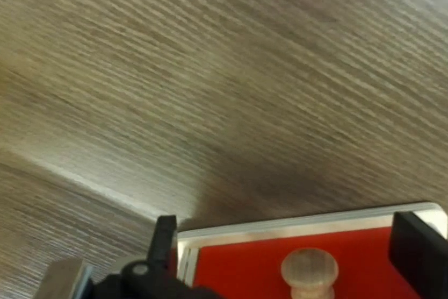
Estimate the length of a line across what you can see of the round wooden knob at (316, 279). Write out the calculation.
Physical size ≈ 2.2 cm
Edges: (282, 279), (336, 279)
Apparent size = 336 - 282 = 54 px
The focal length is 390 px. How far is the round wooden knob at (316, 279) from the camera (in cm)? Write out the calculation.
Distance from the camera = focal length * physical size / apparent size = 390 * 2.2 / 54 = 15.9 cm
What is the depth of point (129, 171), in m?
0.221
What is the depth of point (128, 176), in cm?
22.3
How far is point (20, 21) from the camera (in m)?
0.188
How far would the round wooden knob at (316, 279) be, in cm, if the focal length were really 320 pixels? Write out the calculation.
Distance from the camera = focal length * physical size / apparent size = 320 * 2.2 / 54 = 13.0 cm
